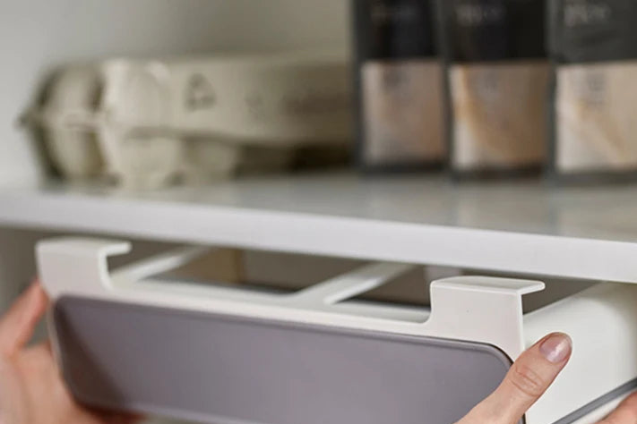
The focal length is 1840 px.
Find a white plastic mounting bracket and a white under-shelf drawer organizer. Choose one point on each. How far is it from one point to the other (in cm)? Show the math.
White plastic mounting bracket: at (303, 306), depth ≈ 92.7 cm
White under-shelf drawer organizer: at (347, 350), depth ≈ 91.8 cm
Offset across the image ≈ 3.1 cm
Depth offset = 92.7 - 91.8 = 0.9 cm
Straight-line distance = sqrt(offset across the image^2 + depth offset^2) = sqrt(3.1^2 + 0.9^2) = 3.2 cm
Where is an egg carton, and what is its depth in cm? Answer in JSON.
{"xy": [193, 115], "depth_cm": 114.0}
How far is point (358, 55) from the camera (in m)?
1.137
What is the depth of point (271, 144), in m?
1.208
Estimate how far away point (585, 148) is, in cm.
103.7
